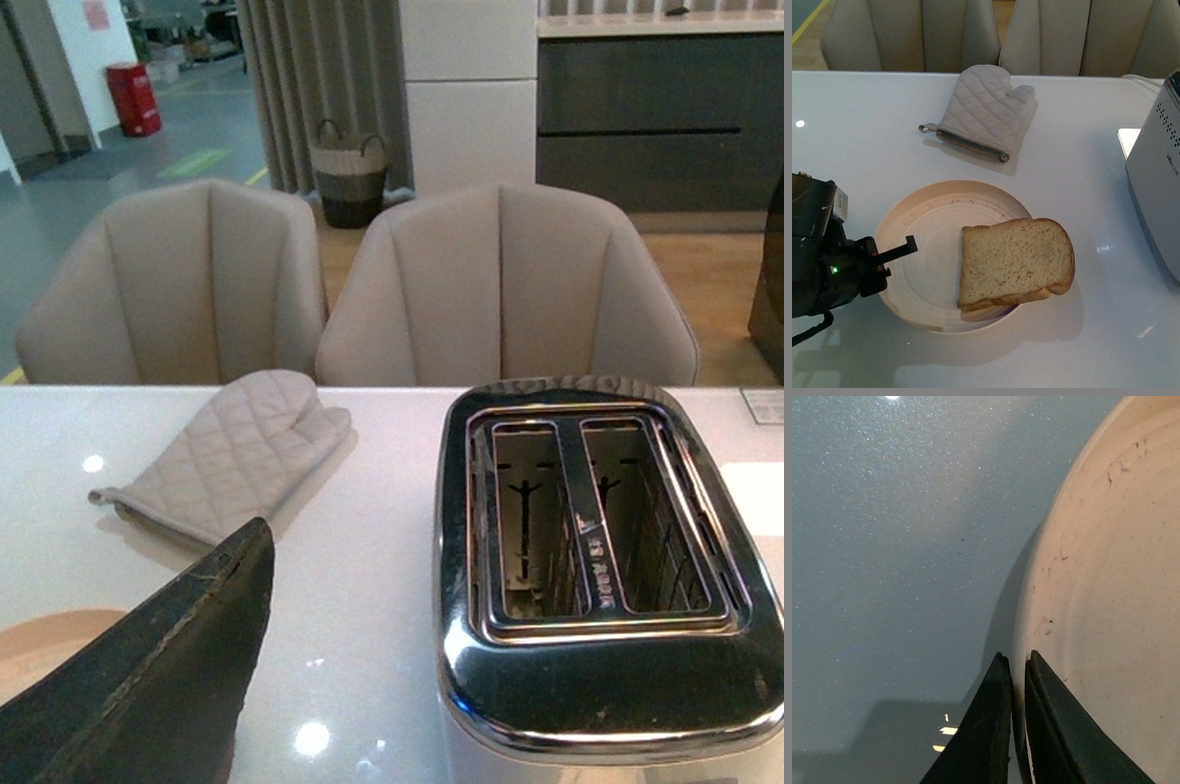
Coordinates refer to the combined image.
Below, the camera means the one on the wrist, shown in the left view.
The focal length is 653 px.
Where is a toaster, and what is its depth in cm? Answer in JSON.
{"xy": [610, 557], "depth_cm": 30.7}
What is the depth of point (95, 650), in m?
0.070
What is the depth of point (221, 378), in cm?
102.4
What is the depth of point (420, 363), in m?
0.913
